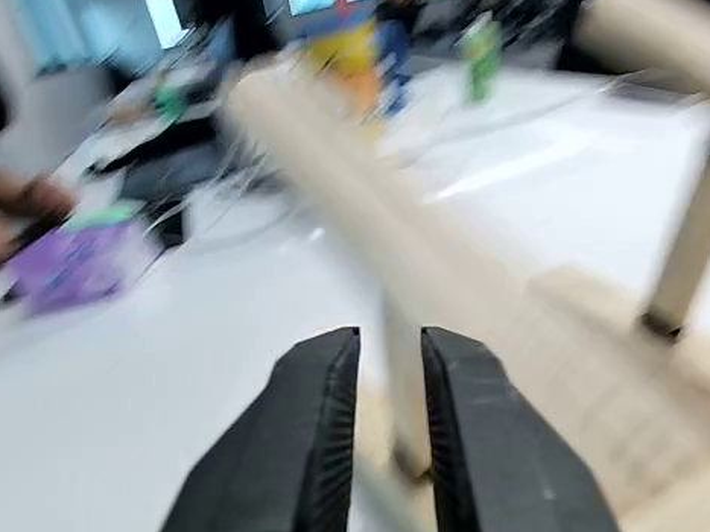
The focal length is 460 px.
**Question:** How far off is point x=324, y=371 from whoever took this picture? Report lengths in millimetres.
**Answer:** Around 73 millimetres

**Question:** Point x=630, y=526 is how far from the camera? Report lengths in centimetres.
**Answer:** Around 8.8 centimetres

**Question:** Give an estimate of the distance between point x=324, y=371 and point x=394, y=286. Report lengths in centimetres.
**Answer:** Around 5.1 centimetres

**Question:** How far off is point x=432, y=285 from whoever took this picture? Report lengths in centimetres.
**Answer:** Around 12.0 centimetres

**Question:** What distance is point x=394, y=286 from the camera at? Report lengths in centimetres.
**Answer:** Around 12.0 centimetres

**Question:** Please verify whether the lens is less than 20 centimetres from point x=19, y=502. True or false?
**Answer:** False

